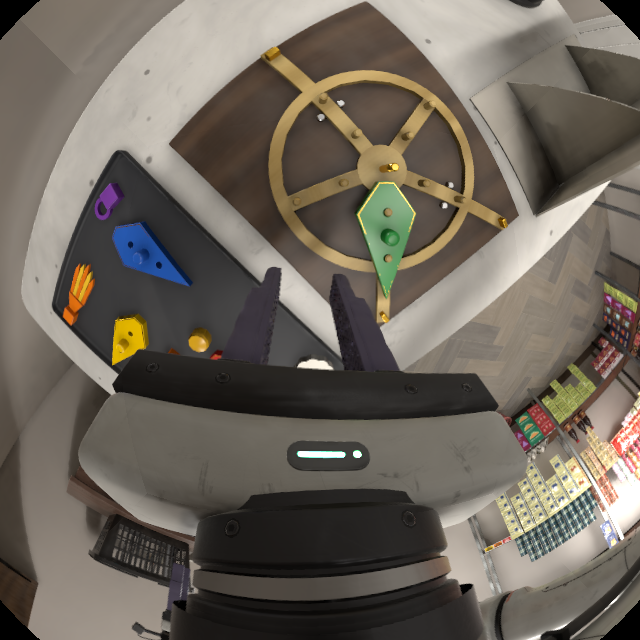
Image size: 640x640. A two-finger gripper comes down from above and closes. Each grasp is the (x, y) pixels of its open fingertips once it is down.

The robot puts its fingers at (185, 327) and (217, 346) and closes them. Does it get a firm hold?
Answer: Yes

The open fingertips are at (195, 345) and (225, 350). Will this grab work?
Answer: No

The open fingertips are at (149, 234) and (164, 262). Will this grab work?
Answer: No

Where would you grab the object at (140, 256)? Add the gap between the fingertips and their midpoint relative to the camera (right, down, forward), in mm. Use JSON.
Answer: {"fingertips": [[137, 241], [150, 269]], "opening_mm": 38, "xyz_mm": [-206, -76, 244]}

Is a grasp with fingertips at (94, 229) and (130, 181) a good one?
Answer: Yes

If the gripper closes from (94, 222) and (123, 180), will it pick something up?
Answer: Yes

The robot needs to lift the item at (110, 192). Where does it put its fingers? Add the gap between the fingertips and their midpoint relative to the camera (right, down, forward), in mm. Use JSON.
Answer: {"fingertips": [[92, 220], [127, 185]], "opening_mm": 76, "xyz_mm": [-260, -143, 216]}

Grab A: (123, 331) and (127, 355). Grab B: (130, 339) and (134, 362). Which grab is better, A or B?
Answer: A

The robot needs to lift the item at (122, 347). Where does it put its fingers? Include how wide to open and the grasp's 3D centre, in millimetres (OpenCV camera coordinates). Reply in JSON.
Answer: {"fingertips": [[116, 335], [132, 351]], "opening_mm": 36, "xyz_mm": [-289, 35, 300]}

